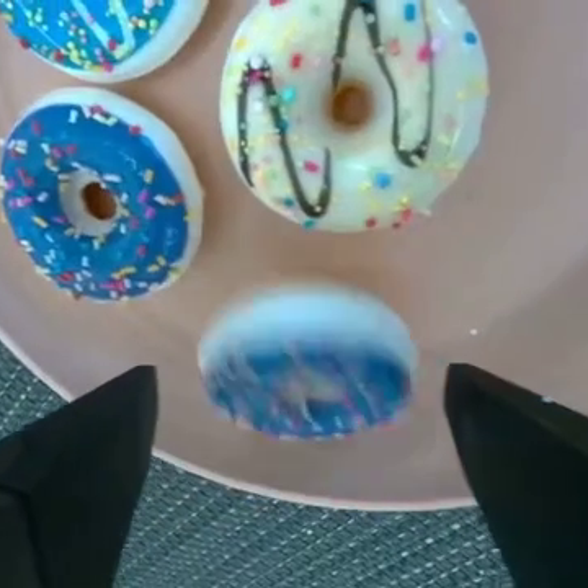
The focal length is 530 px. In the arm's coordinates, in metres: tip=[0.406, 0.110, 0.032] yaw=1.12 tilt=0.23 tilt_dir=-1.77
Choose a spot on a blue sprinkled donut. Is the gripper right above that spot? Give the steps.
Blue sprinkled donut: at (309, 350)
Spot straight below the gripper: (308, 383)
Error right in the image ~ 0.000 m
Error up in the image ~ 0.007 m
Image right, in the arm's axes = (cos(yaw), sin(yaw)) = (cos(1.12), sin(1.12)) = (0.436, 0.900)
Image up, in the arm's axes = (-sin(yaw), cos(yaw)) = (-0.900, 0.436)
Move = error right * image right + error up * image up = 0.000 * (0.436, 0.900) + 0.007 * (-0.900, 0.436) = (-0.006, 0.003) m
New position = tip + move = (0.406, 0.110) + (-0.006, 0.003) = (0.400, 0.113) m
Length of the move = sqrt((-0.006)**2 + 0.003**2) = 0.007 m
Lined up (within 0.02 m)? 0.007 < 0.02, so yes
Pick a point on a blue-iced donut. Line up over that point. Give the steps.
Blue-iced donut: at (87, 141)
Spot straight below the gripper: (308, 383)
Error right in the image ~ -0.047 m
Error up in the image ~ 0.048 m
Image right, in the arm's axes = (cos(yaw), sin(yaw)) = (cos(1.12), sin(1.12)) = (0.436, 0.900)
Image up, in the arm's axes = (-sin(yaw), cos(yaw)) = (-0.900, 0.436)
Move = error right * image right + error up * image up = -0.047 * (0.436, 0.900) + 0.048 * (-0.900, 0.436) = (-0.064, -0.021) m
New position = tip + move = (0.406, 0.110) + (-0.064, -0.021) = (0.342, 0.089) m
Length of the move = sqrt((-0.064)**2 + (-0.021)**2) = 0.067 m
Lined up before the move (within 0.02 m)? 0.067 >= 0.02, so no
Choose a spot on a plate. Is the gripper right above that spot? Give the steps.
Plate: at (582, 276)
Spot straight below the gripper: (308, 383)
Error right in the image ~ 0.056 m
Error up in the image ~ 0.020 m
Image right, in the arm's axes = (cos(yaw), sin(yaw)) = (cos(1.12), sin(1.12)) = (0.436, 0.900)
Image up, in the arm's axes = (-sin(yaw), cos(yaw)) = (-0.900, 0.436)
Move = error right * image right + error up * image up = 0.056 * (0.436, 0.900) + 0.020 * (-0.900, 0.436) = (0.006, 0.059) m
New position = tip + move = (0.406, 0.110) + (0.006, 0.059) = (0.412, 0.169) m
Length of the move = sqrt(0.006**2 + 0.059**2) = 0.059 m
Lined up (within 0.02 m)? 0.059 >= 0.02, so no
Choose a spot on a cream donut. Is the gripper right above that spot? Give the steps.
Cream donut: at (356, 82)
Spot straight below the gripper: (308, 383)
Error right in the image ~ 0.007 m
Error up in the image ~ 0.059 m
Image right, in the arm's axes = (cos(yaw), sin(yaw)) = (cos(1.12), sin(1.12)) = (0.436, 0.900)
Image up, in the arm's axes = (-sin(yaw), cos(yaw)) = (-0.900, 0.436)
Move = error right * image right + error up * image up = 0.007 * (0.436, 0.900) + 0.059 * (-0.900, 0.436) = (-0.050, 0.032) m
New position = tip + move = (0.406, 0.110) + (-0.050, 0.032) = (0.356, 0.142) m
Length of the move = sqrt((-0.050)**2 + 0.032**2) = 0.059 m
Lined up (within 0.02 m)? 0.059 >= 0.02, so no
